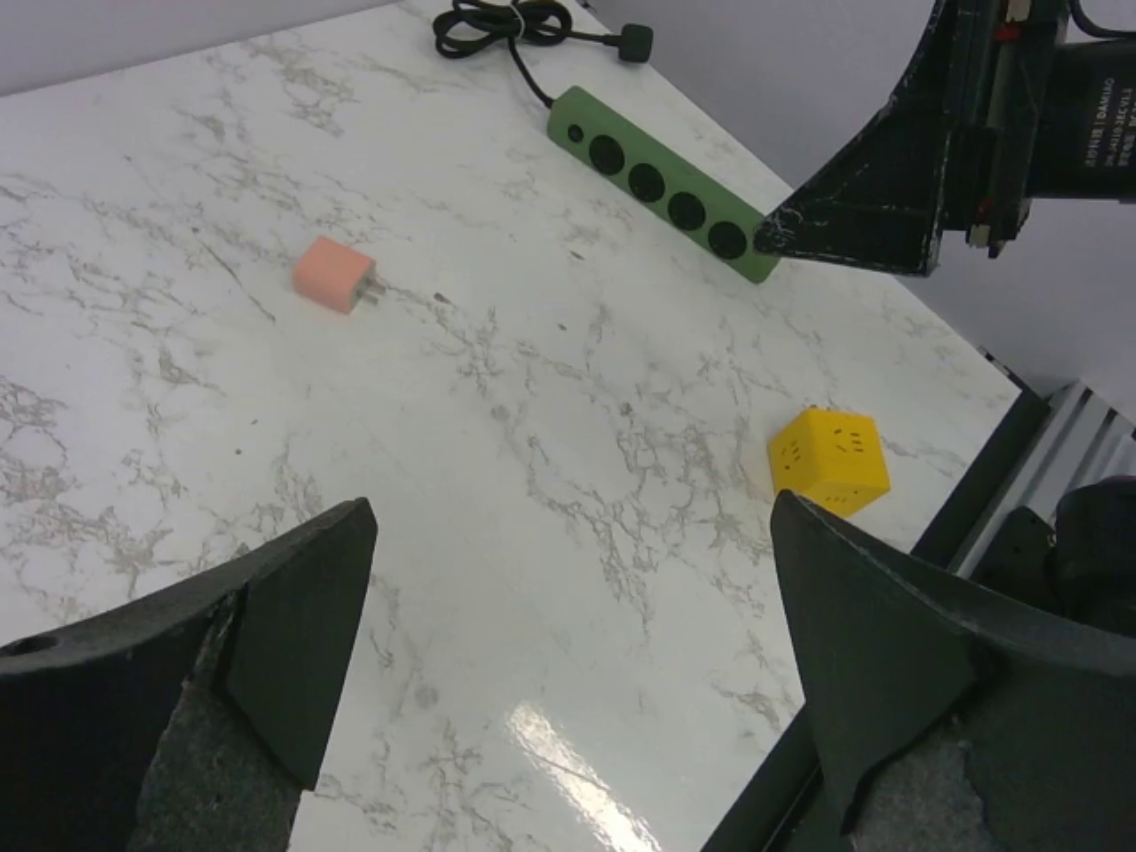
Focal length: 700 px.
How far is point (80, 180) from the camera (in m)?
0.49
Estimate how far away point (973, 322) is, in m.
0.74
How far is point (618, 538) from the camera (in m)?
0.47
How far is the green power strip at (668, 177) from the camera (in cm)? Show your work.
True size ~ 5.0 cm
Endpoints: (648, 207), (681, 160)
Apparent size = sqrt((681 - 648)**2 + (207 - 160)**2) = 57 px
Distance = focal length * true size / apparent size = 700 * 5.0 / 57 = 61.4 cm
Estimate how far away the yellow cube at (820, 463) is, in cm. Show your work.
True size ~ 7.8 cm
Endpoints: (773, 473), (883, 451)
Apparent size = sqrt((883 - 773)**2 + (473 - 451)**2) = 112 px
Distance = focal length * true size / apparent size = 700 * 7.8 / 112 = 48.8 cm
